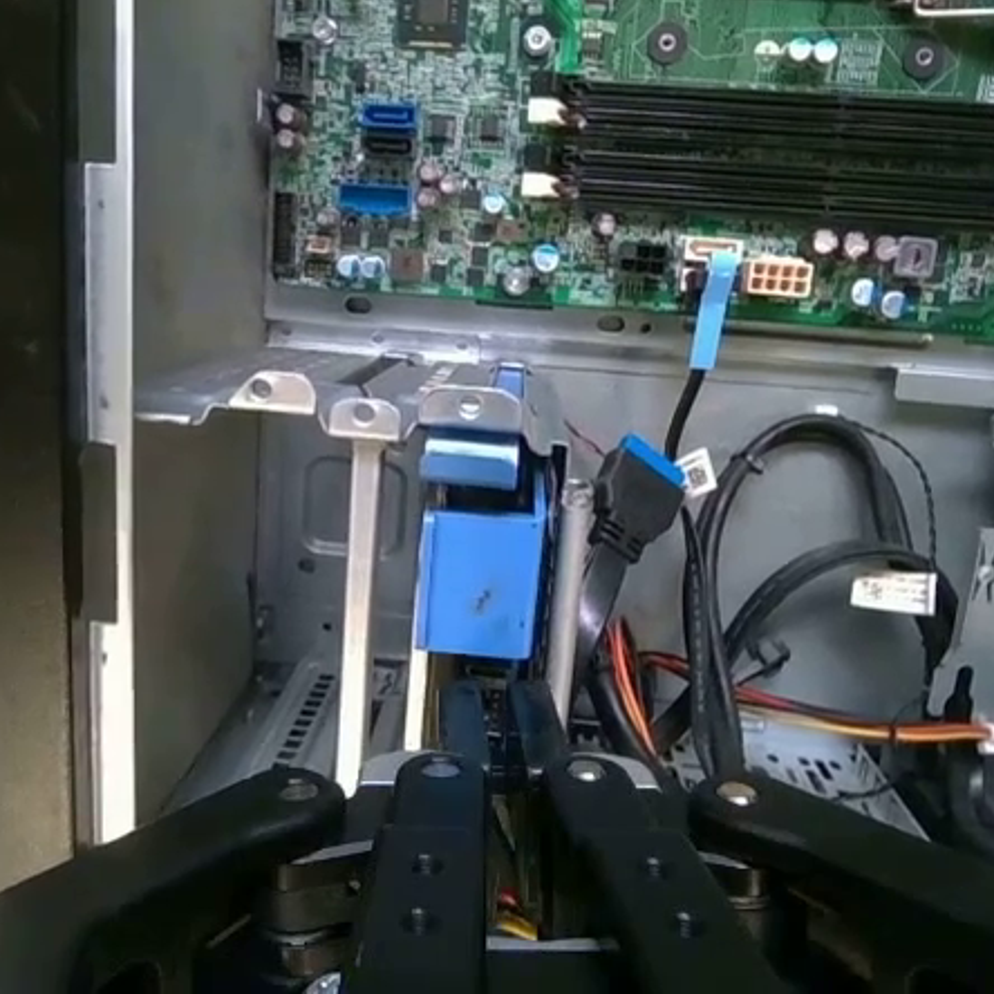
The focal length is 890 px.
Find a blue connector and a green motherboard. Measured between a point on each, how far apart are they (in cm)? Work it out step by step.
Blue connector: at (381, 200), depth ≈ 28.4 cm
Green motherboard: at (735, 86), depth ≈ 26.8 cm
Gap in the image plane ≈ 11.3 cm
Depth gap = 28.4 - 26.8 = 1.6 cm
Distance = sqrt(gap in the image plane^2 + depth gap^2) = sqrt(11.3^2 + 1.6^2) = 11.4 cm
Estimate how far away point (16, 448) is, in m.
0.145
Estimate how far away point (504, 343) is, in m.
0.301
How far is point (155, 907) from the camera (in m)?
0.092
